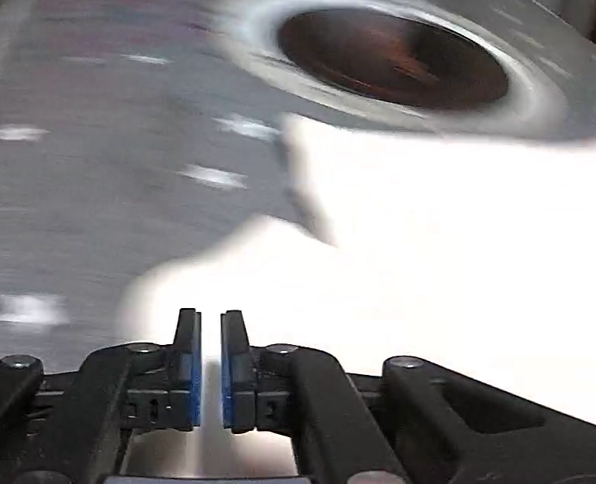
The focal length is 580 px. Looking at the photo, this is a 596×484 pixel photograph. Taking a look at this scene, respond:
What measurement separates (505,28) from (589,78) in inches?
4.99

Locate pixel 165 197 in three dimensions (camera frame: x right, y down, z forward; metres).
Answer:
(-0.068, -0.023, 0.287)

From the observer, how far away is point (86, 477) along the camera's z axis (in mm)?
63

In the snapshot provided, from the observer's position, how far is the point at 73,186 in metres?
0.282

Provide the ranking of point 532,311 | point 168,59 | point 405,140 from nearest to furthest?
point 532,311 < point 405,140 < point 168,59

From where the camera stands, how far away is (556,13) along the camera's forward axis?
2.488 metres

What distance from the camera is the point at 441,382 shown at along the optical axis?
9.8 centimetres

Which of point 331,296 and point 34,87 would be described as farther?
point 34,87

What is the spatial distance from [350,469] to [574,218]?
11.98 inches

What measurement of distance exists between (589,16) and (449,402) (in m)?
2.787

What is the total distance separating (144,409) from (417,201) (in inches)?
9.02

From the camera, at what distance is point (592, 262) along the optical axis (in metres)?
0.290

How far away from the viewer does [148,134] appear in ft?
1.079

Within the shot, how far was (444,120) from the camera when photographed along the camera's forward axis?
1.347 ft

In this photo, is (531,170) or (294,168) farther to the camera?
(531,170)

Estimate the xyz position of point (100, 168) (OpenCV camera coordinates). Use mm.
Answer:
(-107, -39, 297)

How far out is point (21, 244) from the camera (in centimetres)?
24.4

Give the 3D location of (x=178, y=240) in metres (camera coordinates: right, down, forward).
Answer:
(-0.056, -0.001, 0.264)

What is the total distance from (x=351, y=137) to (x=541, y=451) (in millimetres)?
281

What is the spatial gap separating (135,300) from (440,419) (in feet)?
0.578

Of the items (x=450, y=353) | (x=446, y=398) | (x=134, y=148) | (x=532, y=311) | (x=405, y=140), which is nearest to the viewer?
(x=446, y=398)

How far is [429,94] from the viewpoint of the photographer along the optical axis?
0.443 m

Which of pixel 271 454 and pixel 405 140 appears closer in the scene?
pixel 271 454
